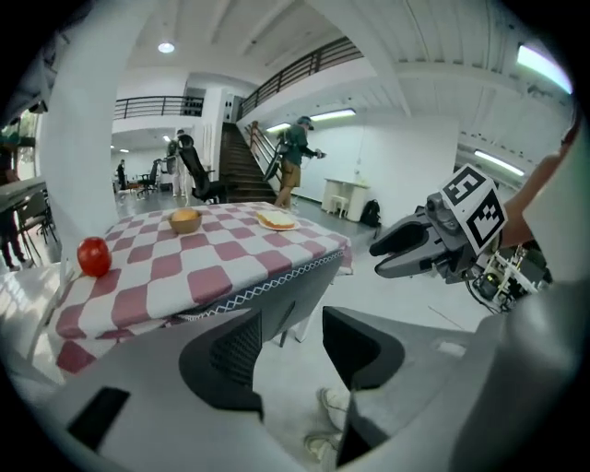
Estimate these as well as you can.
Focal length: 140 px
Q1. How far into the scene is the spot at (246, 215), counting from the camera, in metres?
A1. about 0.57 m

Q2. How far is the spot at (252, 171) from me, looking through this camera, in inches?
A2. about 129 in

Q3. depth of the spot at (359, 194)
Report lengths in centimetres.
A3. about 249 cm

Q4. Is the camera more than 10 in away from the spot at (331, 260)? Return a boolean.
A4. true

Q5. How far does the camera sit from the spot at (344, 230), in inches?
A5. about 85 in

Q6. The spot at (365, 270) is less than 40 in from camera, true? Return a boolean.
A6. false

